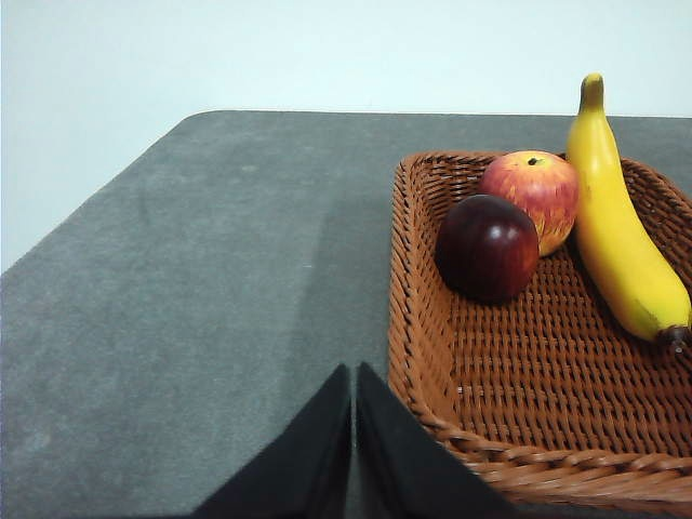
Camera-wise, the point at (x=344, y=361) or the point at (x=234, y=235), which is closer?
The point at (x=344, y=361).

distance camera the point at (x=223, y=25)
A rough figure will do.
65 cm.

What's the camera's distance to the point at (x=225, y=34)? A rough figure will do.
65 cm.

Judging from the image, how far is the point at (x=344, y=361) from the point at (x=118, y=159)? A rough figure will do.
62 cm.

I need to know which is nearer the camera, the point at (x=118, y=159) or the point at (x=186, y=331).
The point at (x=186, y=331).

